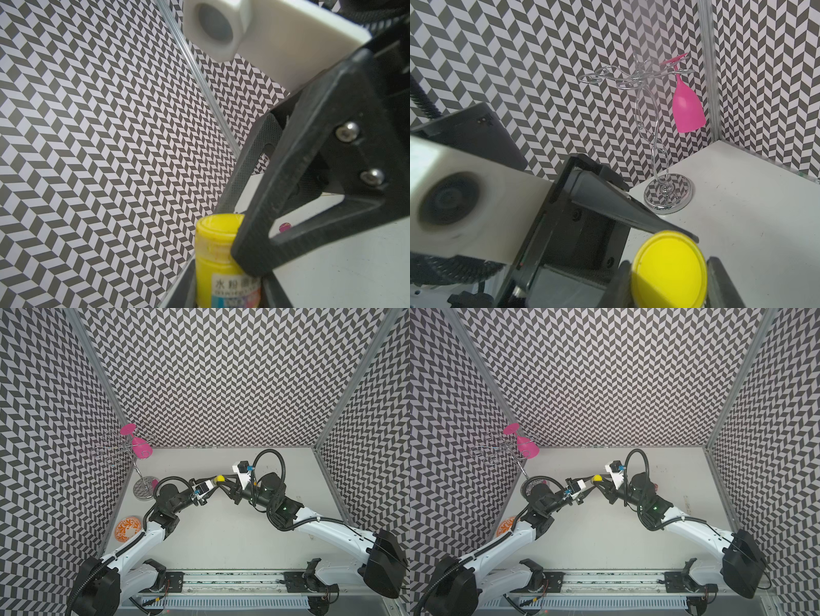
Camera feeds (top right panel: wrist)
the spot at pixel (x=726, y=114) depth (from camera): 67.5 centimeters
the round yellow lid near (x=668, y=272) depth (from camera): 8.2 centimeters
the spot at pixel (x=564, y=131) depth (from camera): 61.7 centimeters
the spot at pixel (x=527, y=21) depth (from camera): 51.9 centimeters
the spot at pixel (x=544, y=64) depth (from camera): 55.8 centimeters
the spot at pixel (x=606, y=112) depth (from camera): 63.3 centimeters
